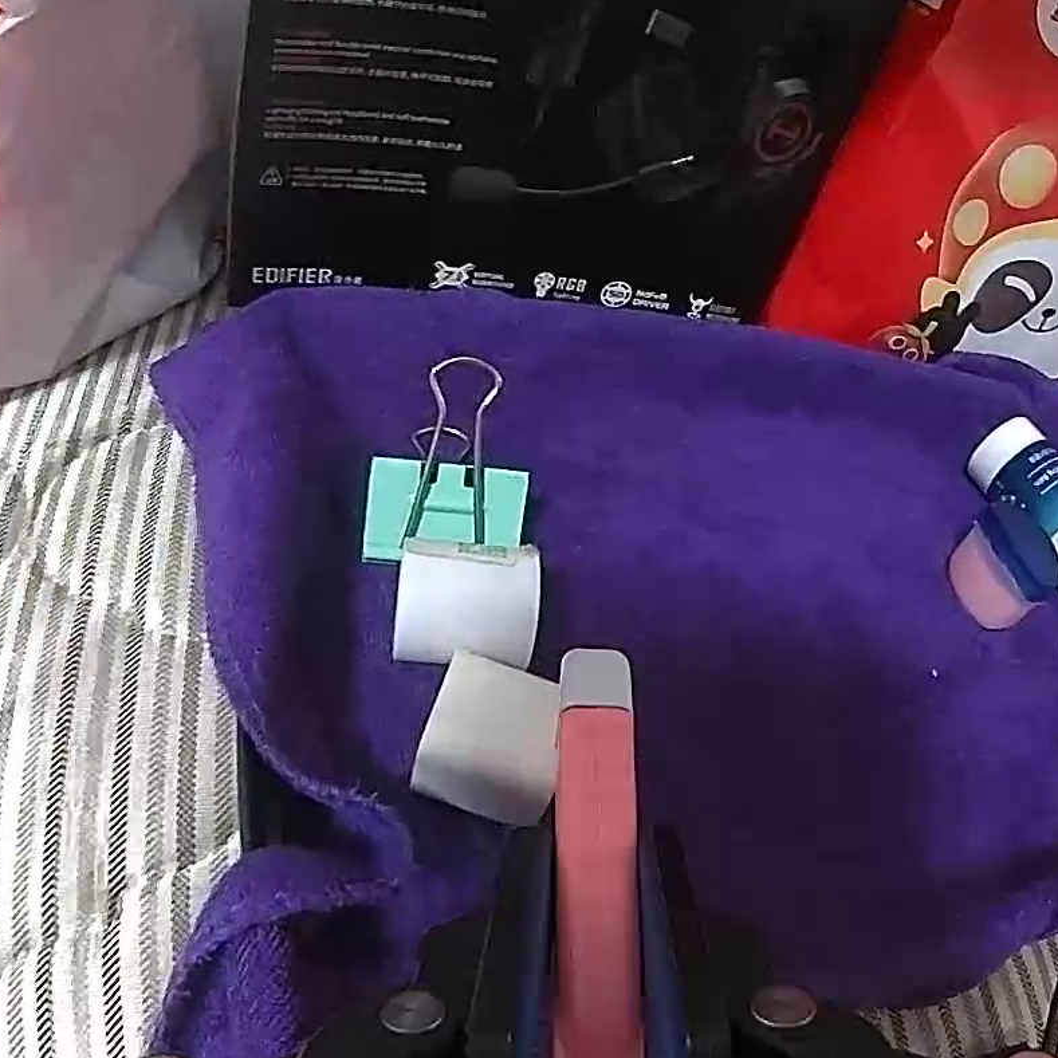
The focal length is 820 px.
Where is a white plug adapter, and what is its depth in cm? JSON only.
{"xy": [486, 735], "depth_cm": 16.0}
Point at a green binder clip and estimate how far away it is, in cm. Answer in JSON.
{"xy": [449, 502], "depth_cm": 20.6}
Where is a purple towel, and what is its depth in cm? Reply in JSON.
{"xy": [765, 542], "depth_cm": 25.3}
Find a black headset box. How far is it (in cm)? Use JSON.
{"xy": [577, 19], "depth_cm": 20.0}
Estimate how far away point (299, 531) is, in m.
0.18
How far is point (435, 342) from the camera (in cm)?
23.2
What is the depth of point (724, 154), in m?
0.25
